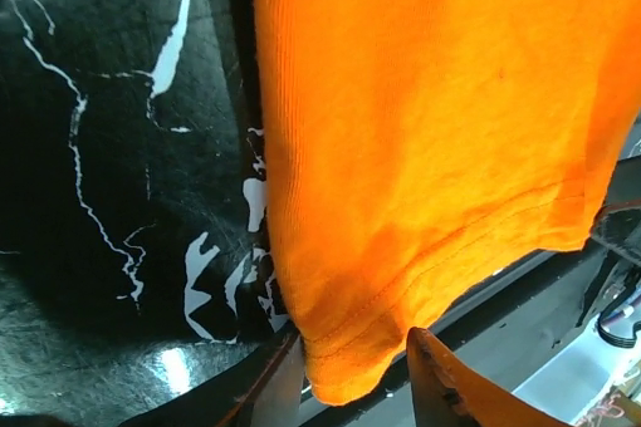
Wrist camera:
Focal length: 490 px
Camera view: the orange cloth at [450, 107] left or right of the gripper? right
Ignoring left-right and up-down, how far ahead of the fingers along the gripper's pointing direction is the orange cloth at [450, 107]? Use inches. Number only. 1.2
